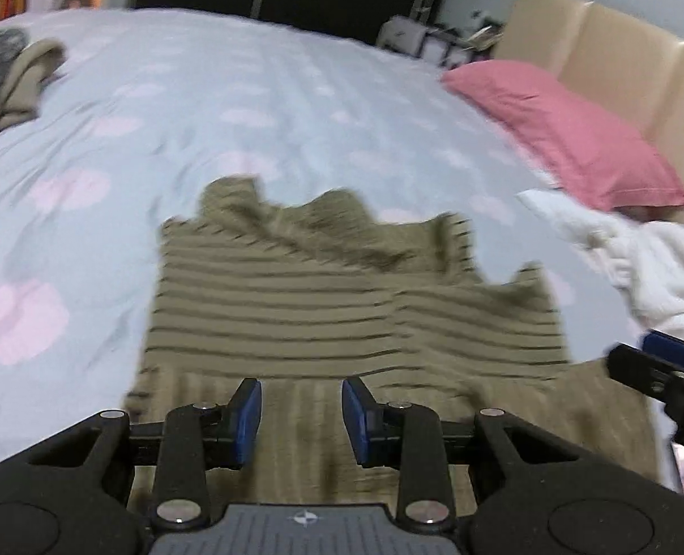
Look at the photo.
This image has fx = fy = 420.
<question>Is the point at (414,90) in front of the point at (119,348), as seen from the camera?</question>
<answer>No</answer>
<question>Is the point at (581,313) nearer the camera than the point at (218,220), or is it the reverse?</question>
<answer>The point at (218,220)</answer>
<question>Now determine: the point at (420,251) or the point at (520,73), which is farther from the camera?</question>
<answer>The point at (520,73)</answer>
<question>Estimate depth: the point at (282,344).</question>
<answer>9.0 in</answer>
